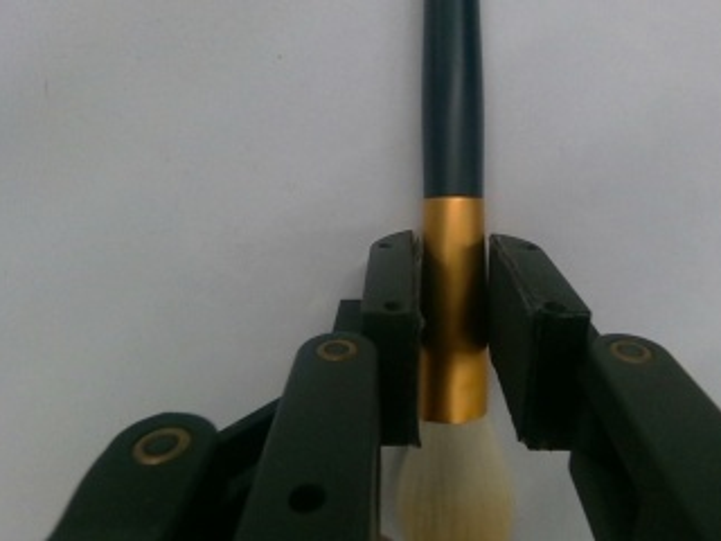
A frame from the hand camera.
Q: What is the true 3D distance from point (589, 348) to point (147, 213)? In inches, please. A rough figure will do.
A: 4
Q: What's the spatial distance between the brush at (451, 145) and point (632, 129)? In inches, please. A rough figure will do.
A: 2
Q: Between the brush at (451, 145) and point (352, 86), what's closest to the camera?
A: brush at (451, 145)
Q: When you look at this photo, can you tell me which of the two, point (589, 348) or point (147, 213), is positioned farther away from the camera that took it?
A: point (147, 213)
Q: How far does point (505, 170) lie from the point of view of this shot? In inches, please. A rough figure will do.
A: 4
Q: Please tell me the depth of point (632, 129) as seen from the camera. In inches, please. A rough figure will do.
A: 4
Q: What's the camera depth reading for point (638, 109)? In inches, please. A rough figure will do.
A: 4
